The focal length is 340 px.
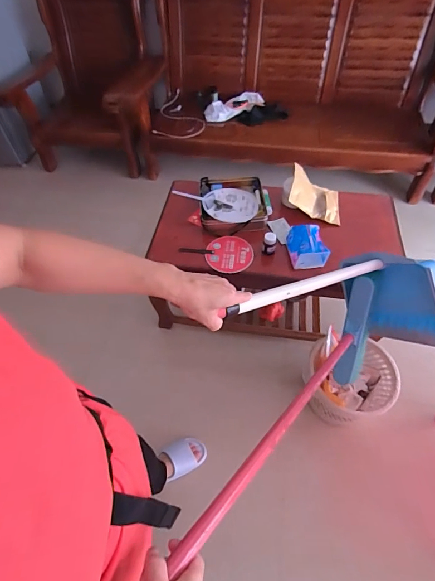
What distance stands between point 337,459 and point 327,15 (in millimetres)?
2016

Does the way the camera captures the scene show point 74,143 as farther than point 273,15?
Yes

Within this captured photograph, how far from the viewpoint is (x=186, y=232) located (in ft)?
4.050

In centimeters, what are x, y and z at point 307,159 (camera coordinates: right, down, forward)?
(46.3, -67.4, 175.4)

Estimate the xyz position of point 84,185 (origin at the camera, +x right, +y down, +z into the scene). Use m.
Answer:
(-0.895, -0.706, 2.245)

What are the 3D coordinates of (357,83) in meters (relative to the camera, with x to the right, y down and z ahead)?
(0.779, -1.152, 1.885)

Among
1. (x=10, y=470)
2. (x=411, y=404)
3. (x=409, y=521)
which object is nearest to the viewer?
(x=10, y=470)

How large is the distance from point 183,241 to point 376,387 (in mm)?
811

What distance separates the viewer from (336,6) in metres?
1.667

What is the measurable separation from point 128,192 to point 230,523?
1.857 metres

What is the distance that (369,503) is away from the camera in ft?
3.728

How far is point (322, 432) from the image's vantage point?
1243mm

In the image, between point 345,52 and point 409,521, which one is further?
point 345,52

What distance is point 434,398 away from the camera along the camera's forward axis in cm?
129.6

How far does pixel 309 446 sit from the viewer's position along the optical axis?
120.6cm

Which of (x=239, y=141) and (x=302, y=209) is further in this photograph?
(x=239, y=141)

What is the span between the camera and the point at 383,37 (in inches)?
67.58

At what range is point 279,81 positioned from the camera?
6.361 ft

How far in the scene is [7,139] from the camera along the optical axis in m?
2.138

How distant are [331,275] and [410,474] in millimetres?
865

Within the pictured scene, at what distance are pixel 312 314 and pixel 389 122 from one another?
1206mm

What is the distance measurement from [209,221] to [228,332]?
0.518 m

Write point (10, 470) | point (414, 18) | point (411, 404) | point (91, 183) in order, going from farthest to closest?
point (91, 183), point (414, 18), point (411, 404), point (10, 470)
